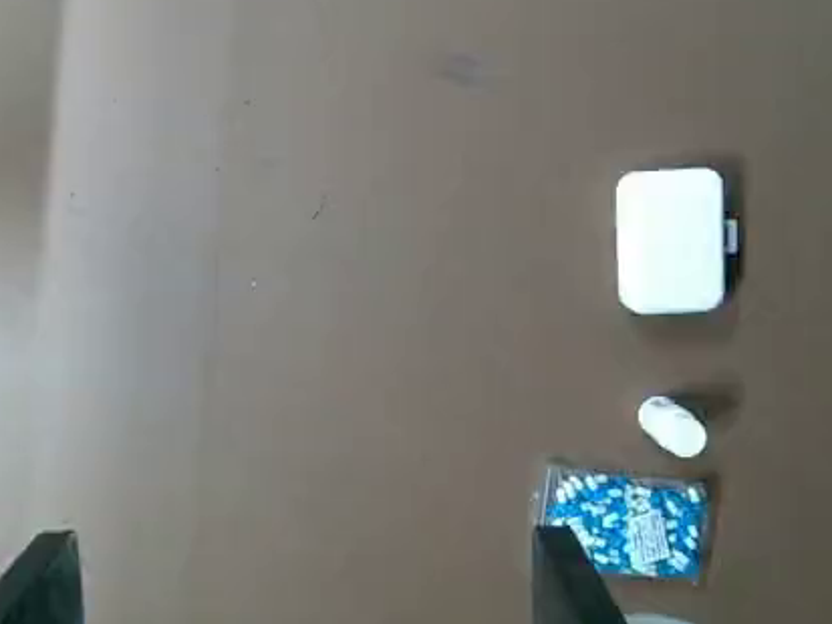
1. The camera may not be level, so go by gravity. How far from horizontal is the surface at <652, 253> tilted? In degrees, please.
approximately 16°
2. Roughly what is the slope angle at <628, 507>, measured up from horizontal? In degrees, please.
approximately 7°
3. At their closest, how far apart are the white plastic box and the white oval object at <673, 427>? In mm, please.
approximately 71 mm
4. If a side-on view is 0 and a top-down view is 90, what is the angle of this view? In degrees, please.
approximately 79°
